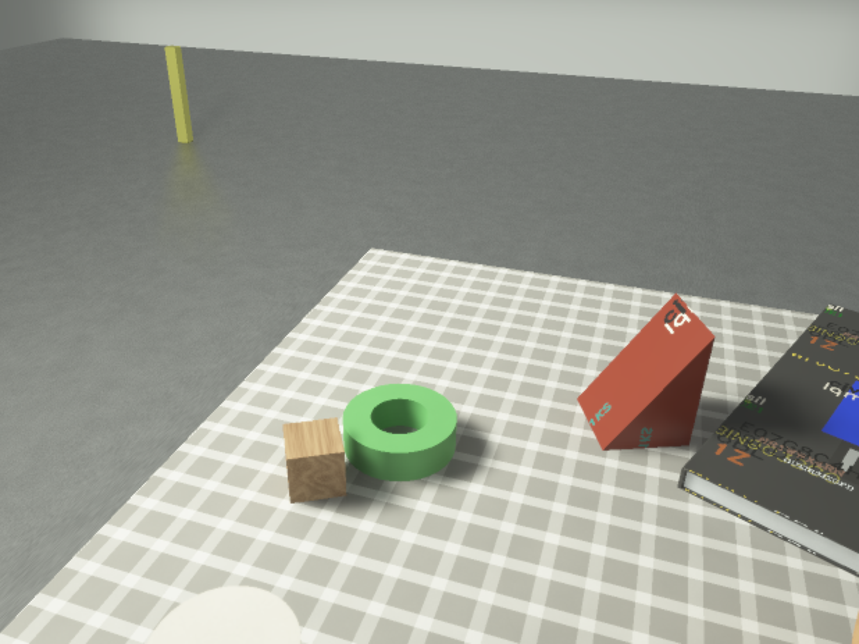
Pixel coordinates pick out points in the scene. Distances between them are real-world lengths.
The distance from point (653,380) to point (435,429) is 0.122 metres.
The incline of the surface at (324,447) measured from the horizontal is 1°.
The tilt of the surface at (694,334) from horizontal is 55°.
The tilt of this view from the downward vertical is 60°.
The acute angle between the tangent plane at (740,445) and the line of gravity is 90°.
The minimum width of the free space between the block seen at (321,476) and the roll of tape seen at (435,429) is 0.004 metres.
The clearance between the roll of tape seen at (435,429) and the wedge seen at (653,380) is 0.080 metres.
